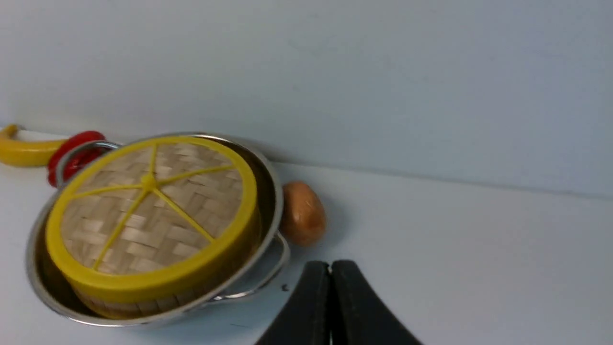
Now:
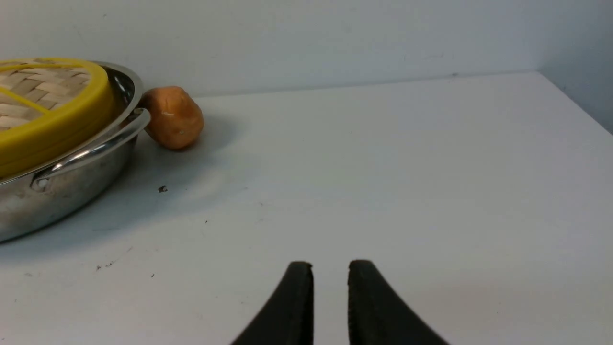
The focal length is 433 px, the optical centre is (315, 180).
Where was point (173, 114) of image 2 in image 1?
[303, 222]
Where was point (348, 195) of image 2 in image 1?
out of view
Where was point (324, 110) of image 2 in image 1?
[433, 220]
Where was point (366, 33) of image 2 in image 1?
[491, 149]
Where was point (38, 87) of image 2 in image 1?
[204, 205]
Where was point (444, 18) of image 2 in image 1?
[576, 155]
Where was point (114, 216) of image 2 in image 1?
[247, 313]
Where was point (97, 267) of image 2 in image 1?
out of view
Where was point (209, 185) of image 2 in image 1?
hidden
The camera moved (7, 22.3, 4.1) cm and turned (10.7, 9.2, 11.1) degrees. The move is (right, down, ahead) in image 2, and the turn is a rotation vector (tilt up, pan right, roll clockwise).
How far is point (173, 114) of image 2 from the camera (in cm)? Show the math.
In image 1: (303, 222)
Lens distortion: small
Corrected for the turn = (303, 222) rotated by (-10.7, -9.2, -11.1) degrees = (248, 316)
Parallax in y = 316 - 114 = 202 px
Pixels from centre = 316 - 180 = 136 px
Depth = (focal length * move down - pixels from centre * move ahead) / parallax = (433 * 22.3 - 136 * 4.1) / 202 = (9655.9 - 557.6) / 202 = 9098.3 / 202 = 45.0 cm
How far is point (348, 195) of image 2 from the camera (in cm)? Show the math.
In image 1: out of view, so can't triangulate
Depth by eye ~ 38.9 cm
